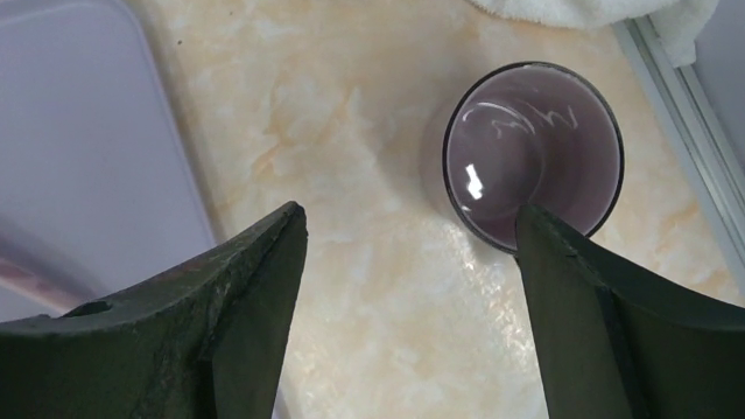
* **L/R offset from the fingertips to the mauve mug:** 64 mm to the right
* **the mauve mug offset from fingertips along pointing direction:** 121 mm
